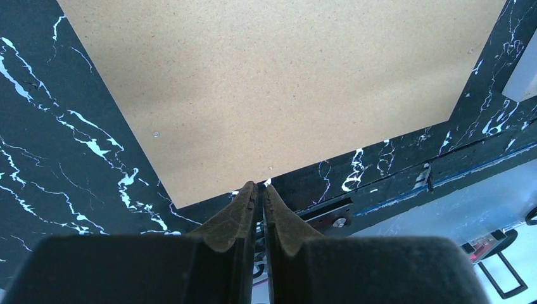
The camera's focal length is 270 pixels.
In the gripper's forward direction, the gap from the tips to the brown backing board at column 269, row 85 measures 8.5 cm.
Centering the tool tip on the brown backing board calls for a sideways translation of 0.7 cm to the right.
